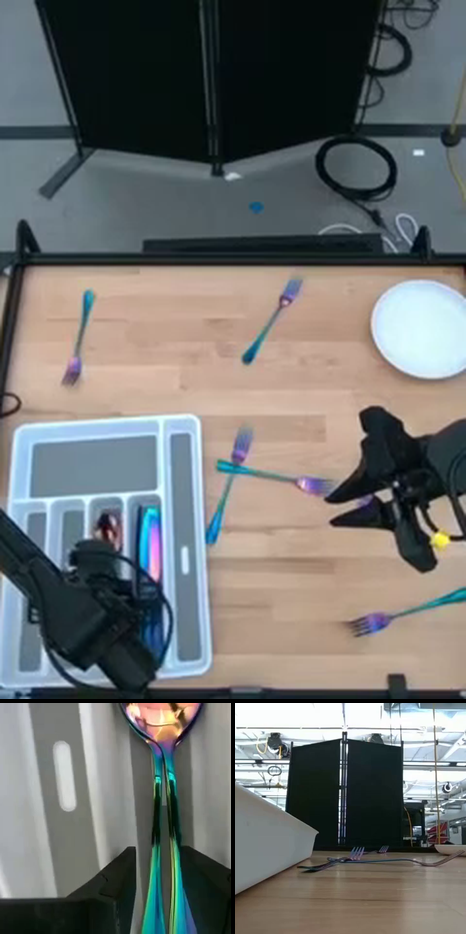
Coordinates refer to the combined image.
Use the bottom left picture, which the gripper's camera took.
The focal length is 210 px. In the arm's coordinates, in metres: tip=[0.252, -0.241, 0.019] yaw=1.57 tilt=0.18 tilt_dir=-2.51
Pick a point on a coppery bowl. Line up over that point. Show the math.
Coppery bowl: at (161, 718)
Spot straight below the gripper: (157, 856)
Offset right in the picture ≈ 0.001 m
Offset up in the picture ≈ 0.068 m
Picture right, in the arm's axes = (cos(yaw), sin(yaw)) = (cos(1.57), sin(1.57)) = (0.001, 1.000)
Picture up, in the arm's axes = (-sin(yaw), cos(yaw)) = (-1.000, 0.001)
Move = offset right × picture right + offset up × picture up = 0.001 × (0.001, 1.000) + 0.068 × (-1.000, 0.001) = (-0.068, 0.001) m
Target = tip + move = (0.252, -0.241) + (-0.068, 0.001) = (0.184, -0.240) m
Length of the move = √((-0.068)² + 0.001²) = 0.068 m
Lined up already (within 0.02 m)? 0.068 ≥ 0.02, so no
